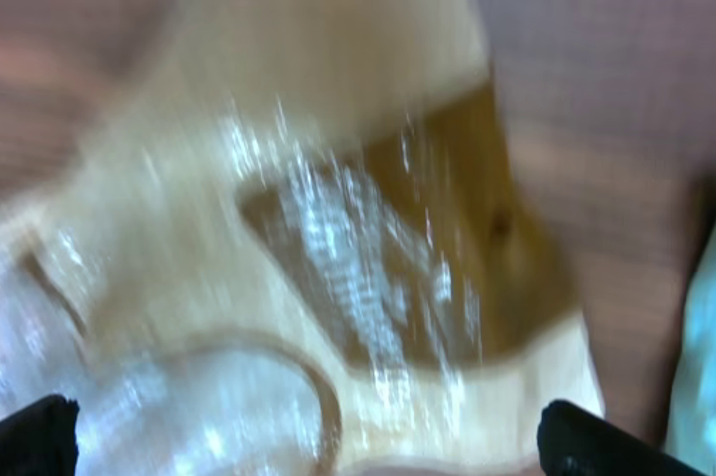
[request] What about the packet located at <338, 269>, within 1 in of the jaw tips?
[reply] No.
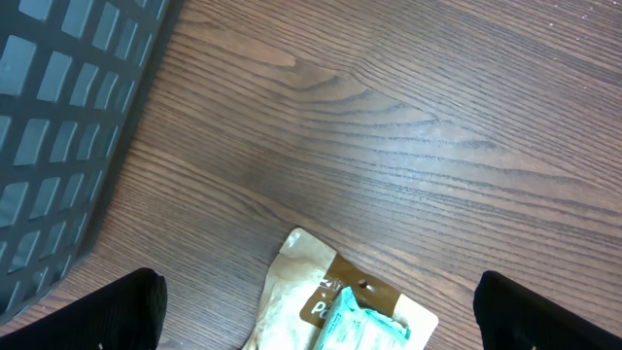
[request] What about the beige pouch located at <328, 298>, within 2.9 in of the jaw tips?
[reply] No.
